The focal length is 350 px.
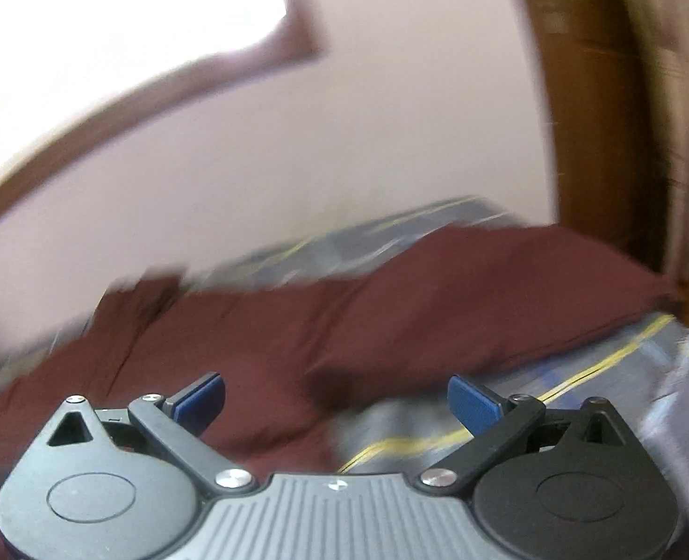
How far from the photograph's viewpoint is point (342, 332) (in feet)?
0.986

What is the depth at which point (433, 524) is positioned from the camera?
0.042 meters

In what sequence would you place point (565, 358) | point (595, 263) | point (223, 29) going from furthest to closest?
1. point (223, 29)
2. point (595, 263)
3. point (565, 358)

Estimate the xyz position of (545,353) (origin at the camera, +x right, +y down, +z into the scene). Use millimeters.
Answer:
(158, 56, 237)

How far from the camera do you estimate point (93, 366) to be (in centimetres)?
40.9

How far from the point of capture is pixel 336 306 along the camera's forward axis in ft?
1.142

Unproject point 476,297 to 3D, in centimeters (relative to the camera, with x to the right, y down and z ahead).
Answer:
(11.3, 1.4, 28.7)

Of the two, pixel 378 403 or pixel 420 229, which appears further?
pixel 420 229

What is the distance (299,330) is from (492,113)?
632 millimetres

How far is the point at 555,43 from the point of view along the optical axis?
0.594 m

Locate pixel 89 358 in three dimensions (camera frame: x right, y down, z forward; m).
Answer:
(-0.401, 0.118, 0.430)

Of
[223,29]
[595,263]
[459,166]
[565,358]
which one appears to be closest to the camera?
[565,358]

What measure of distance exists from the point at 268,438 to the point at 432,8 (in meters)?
0.789

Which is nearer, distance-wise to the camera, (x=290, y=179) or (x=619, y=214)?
(x=290, y=179)

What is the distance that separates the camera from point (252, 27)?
1.739 ft

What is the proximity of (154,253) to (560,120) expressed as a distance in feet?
3.194

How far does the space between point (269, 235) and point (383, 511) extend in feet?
2.164

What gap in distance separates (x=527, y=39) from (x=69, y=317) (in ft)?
4.144

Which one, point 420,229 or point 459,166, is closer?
point 420,229

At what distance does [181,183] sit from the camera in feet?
1.966

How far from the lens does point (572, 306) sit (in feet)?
0.835

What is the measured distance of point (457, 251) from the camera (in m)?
0.332

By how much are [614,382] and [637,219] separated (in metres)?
1.024
